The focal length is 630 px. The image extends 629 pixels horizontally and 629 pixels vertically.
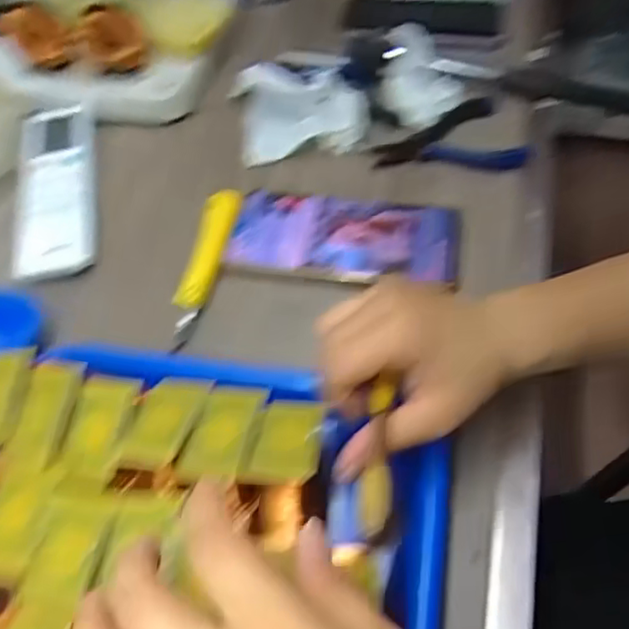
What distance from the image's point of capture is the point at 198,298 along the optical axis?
1.369ft

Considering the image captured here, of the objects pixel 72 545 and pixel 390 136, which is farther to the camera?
pixel 390 136

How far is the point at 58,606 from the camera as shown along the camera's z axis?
259mm

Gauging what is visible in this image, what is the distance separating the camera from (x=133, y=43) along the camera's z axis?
1.718 feet

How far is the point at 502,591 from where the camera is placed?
309mm

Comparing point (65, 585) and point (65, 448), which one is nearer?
point (65, 585)

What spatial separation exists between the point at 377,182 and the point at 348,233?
0.252 feet

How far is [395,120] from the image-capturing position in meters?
0.525

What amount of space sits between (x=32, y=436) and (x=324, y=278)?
20.3cm

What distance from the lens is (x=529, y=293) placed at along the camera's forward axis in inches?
13.45

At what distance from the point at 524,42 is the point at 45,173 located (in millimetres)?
983

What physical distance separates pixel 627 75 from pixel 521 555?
1.447 metres

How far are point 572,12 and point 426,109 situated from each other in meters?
1.105

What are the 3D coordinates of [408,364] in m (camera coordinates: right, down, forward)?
(0.044, 0.024, 0.292)

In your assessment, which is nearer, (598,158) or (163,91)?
(163,91)

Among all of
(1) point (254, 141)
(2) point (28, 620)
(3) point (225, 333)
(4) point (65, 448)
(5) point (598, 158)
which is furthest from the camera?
(5) point (598, 158)

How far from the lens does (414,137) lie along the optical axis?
0.514 meters

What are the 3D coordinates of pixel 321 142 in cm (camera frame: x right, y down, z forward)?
(0.6, -13.9, 50.6)

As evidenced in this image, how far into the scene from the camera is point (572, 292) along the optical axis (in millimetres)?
349

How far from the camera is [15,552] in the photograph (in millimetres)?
271

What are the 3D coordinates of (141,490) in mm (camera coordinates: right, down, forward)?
(-79, 81, 288)

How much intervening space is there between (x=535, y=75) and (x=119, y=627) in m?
0.532

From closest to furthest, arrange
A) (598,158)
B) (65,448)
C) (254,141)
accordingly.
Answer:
(65,448) < (254,141) < (598,158)
